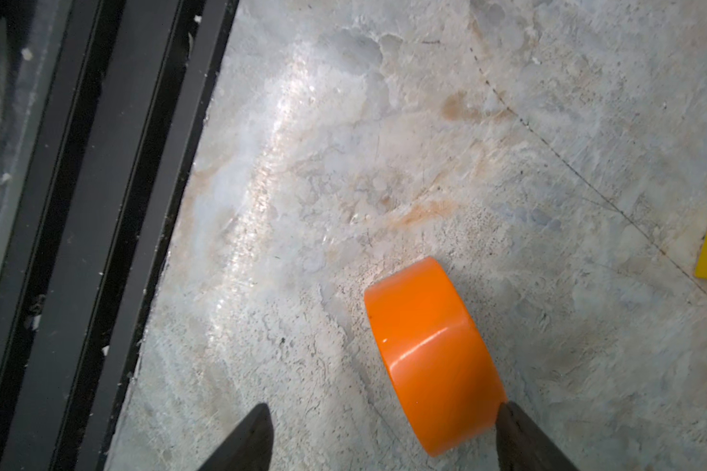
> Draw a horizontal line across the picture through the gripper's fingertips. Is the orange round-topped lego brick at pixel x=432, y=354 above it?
yes
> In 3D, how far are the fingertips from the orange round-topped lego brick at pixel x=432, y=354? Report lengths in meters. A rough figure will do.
0.03 m
